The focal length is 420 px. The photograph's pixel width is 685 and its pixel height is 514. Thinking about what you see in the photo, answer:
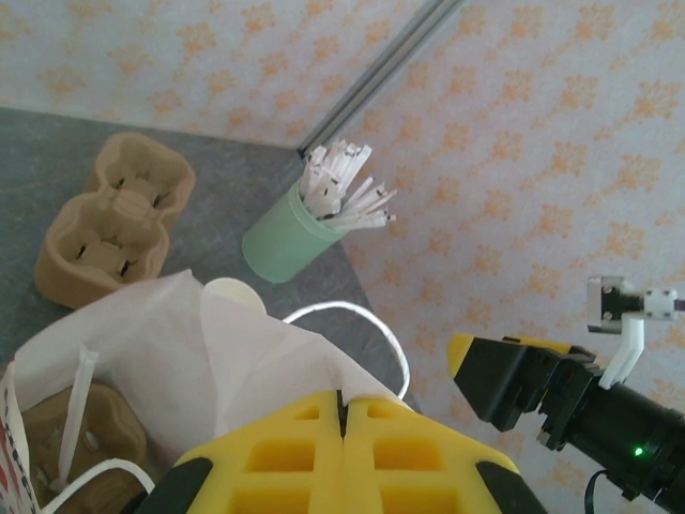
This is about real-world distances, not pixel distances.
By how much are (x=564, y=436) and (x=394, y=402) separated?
0.253 metres

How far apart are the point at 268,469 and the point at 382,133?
81.7 centimetres

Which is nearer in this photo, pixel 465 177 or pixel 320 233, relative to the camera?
pixel 320 233

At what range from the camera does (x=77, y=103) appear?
603 millimetres

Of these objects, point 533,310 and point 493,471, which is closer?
point 493,471

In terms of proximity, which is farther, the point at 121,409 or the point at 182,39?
the point at 182,39

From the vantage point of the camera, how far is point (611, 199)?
1.928 feet

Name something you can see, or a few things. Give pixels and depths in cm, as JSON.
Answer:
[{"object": "brown moulded-pulp insert", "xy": [112, 429], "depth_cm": 40.4}]

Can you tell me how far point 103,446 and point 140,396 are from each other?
0.072 m

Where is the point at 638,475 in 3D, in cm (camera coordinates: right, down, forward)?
(18.6, 13.4, 25.7)

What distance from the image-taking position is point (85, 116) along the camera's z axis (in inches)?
24.25

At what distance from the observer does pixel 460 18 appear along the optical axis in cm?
70.9

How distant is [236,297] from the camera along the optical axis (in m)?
0.511

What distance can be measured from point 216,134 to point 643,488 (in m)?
0.775

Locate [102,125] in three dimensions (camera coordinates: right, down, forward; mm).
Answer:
(-347, -195, 616)

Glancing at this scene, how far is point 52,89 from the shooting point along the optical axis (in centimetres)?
56.9

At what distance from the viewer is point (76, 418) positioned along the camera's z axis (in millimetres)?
297

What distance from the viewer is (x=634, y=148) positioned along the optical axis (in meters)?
0.567
